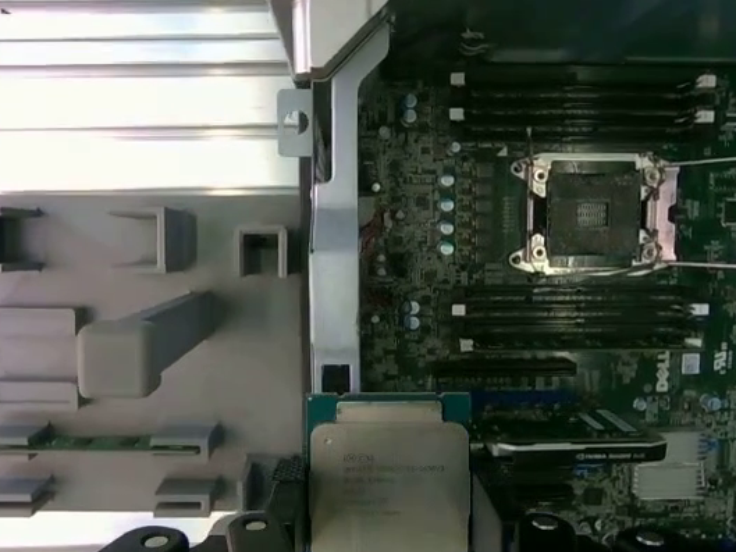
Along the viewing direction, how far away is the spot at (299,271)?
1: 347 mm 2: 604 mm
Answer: 1: 347 mm
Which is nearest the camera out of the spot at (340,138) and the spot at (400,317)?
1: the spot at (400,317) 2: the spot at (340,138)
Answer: 2: the spot at (340,138)
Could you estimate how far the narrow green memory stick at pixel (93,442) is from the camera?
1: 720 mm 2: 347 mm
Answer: 2: 347 mm
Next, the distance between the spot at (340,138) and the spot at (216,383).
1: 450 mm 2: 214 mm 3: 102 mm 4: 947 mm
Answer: 2: 214 mm
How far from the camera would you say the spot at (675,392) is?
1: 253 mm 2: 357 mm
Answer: 2: 357 mm
